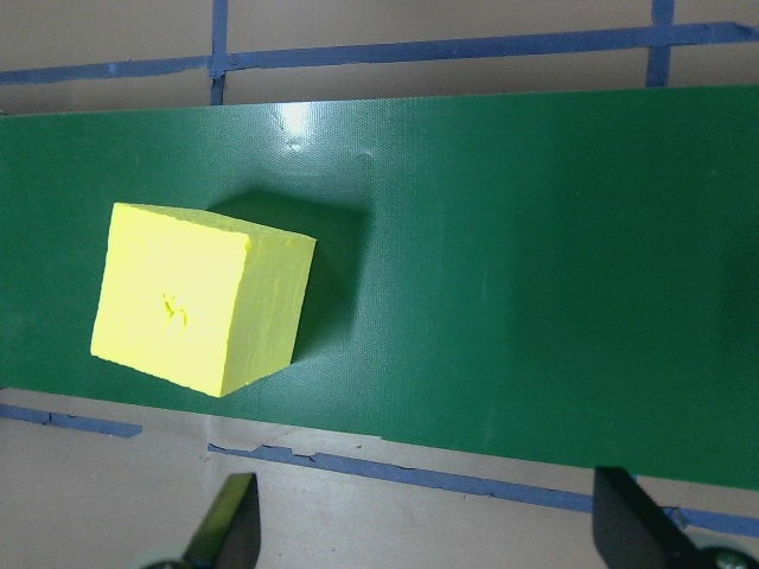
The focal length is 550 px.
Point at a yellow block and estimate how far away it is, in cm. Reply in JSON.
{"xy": [196, 298], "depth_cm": 19.2}
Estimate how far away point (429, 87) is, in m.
0.296
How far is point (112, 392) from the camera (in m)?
0.288
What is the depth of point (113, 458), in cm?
38.2
